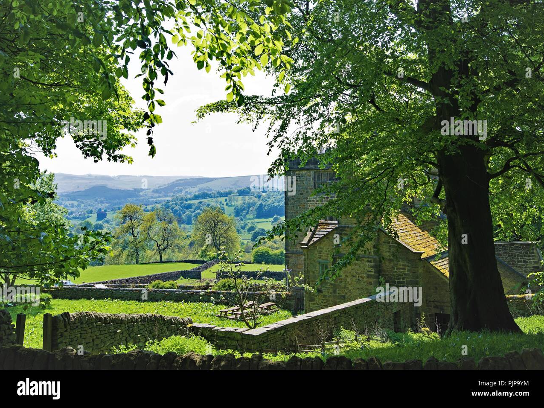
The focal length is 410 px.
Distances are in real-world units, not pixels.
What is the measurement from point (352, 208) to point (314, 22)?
4.61 meters

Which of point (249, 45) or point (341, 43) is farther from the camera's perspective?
point (341, 43)

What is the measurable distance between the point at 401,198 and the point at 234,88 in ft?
28.2

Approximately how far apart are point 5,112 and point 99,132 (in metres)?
7.42

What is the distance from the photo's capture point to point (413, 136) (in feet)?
26.8

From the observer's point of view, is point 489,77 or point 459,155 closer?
point 489,77

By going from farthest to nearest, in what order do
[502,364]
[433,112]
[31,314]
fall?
[31,314], [433,112], [502,364]

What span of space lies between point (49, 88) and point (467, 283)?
981 centimetres

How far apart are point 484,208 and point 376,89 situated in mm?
3781

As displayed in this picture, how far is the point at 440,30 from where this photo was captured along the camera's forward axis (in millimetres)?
7484

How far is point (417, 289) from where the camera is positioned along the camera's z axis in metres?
16.9

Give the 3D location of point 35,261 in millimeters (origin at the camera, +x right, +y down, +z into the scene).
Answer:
(-3270, 799, 5622)

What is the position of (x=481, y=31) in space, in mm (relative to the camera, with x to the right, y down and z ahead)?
(4031, -3313, 7810)

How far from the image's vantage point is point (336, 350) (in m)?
10.1

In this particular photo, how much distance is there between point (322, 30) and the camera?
32.2 feet

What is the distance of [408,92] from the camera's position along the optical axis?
11.6 meters

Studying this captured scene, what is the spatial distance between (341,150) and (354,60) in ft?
7.14

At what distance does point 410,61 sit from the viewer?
349 inches

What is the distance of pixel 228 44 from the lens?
4.79m

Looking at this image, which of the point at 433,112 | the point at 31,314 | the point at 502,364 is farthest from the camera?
the point at 31,314

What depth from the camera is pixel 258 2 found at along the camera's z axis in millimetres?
4266

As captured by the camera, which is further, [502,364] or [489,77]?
[489,77]

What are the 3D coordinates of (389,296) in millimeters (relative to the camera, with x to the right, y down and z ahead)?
(4542, 3579, 15660)
